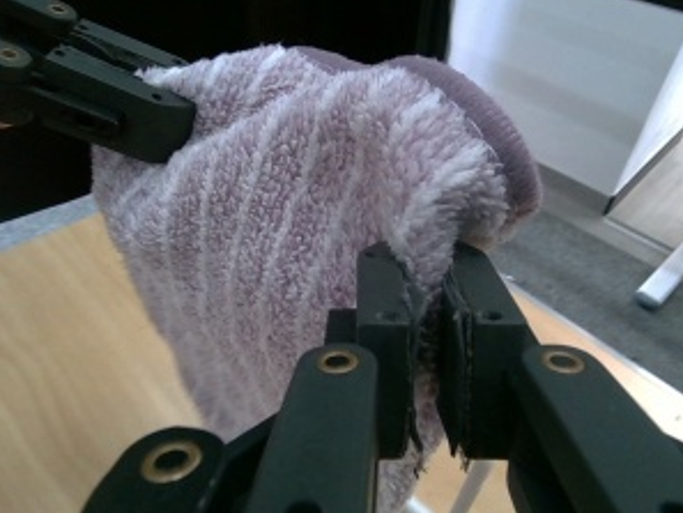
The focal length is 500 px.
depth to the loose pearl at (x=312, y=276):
not in the image
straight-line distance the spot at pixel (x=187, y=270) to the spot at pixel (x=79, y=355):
0.335 meters
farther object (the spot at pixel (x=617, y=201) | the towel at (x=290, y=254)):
the spot at pixel (x=617, y=201)
